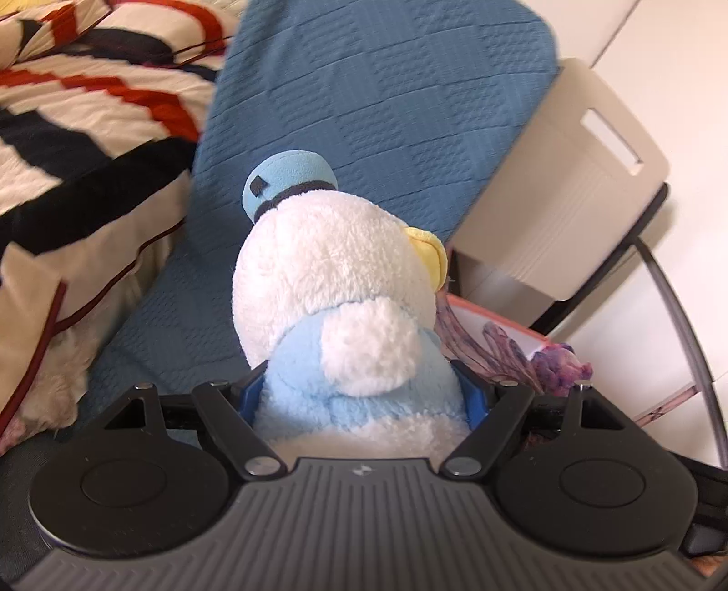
est. distance the beige chair located at <568, 205> to the point at <453, 23> (centimeters): 31.3
